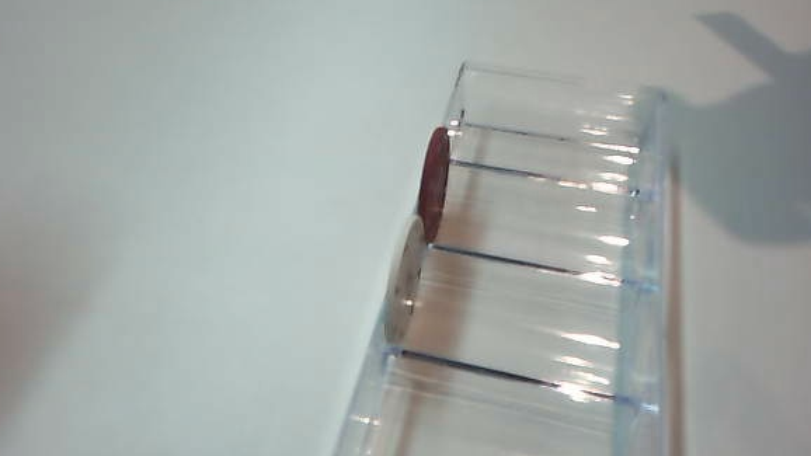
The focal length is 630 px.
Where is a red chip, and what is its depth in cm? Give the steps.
Pixel: (432, 188)
Edge pixels: (425, 238), (441, 126)
Size in pixels = sqrt((441 - 425)^2 + (238 - 126)^2) = 113 px
Real size ≈ 3.6 cm
Distance from the camera = focal length * real size / size in pixels = 630 * 3.6 / 113 = 20.1 cm
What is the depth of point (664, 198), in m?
0.234
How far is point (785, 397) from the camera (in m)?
0.185
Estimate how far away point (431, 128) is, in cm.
25.9
